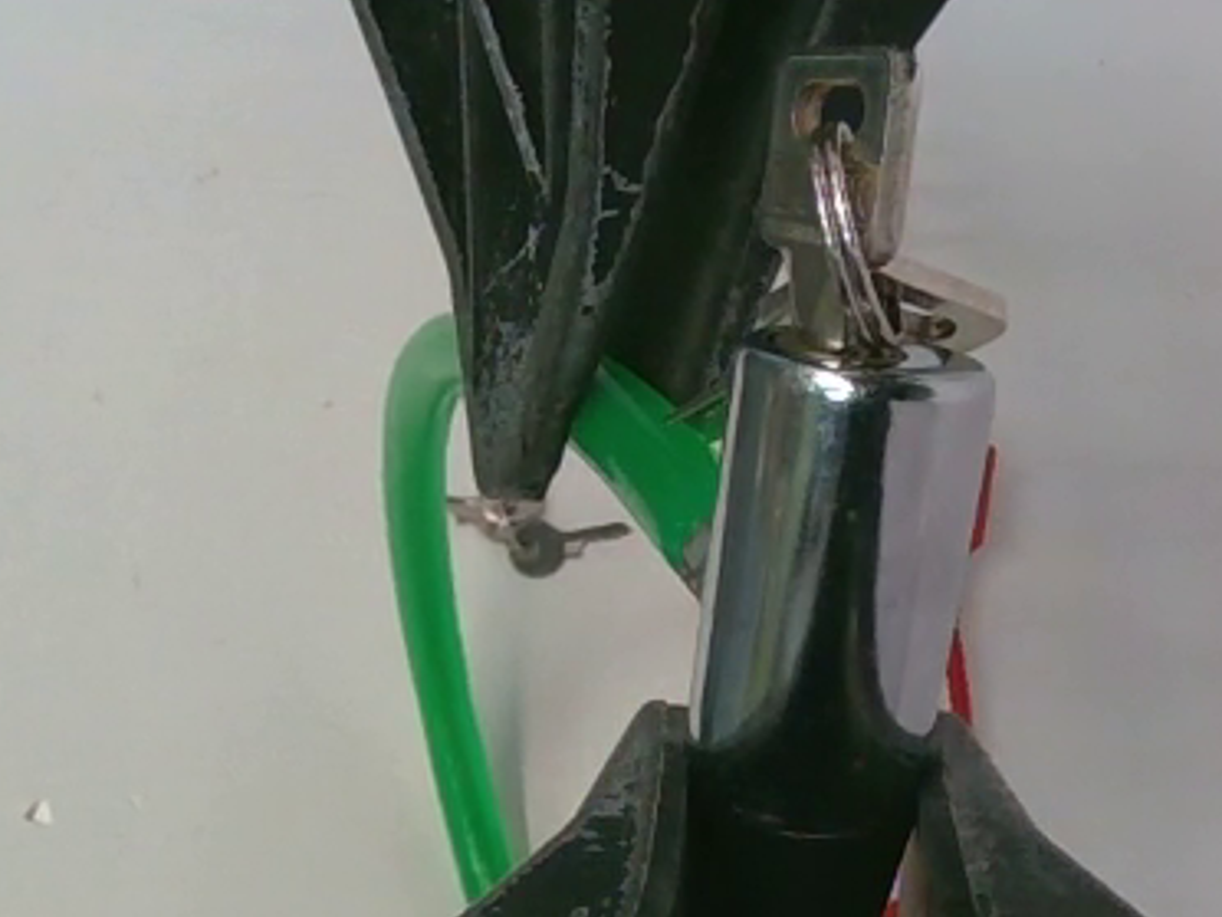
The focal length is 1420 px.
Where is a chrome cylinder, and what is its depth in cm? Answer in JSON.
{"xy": [859, 435], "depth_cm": 10.9}
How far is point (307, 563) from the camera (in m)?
0.343
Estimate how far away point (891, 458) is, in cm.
11.0
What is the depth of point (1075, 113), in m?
0.488
